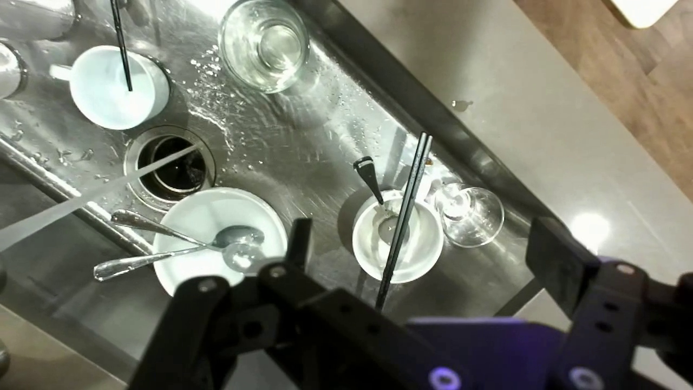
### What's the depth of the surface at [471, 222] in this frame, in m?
0.546 metres

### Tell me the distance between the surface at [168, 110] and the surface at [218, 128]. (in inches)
2.6 inches

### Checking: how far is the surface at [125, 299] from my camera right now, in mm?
487 millimetres

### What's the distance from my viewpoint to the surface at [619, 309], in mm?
91 millimetres

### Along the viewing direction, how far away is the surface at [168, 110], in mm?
511 millimetres

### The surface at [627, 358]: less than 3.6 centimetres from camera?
no

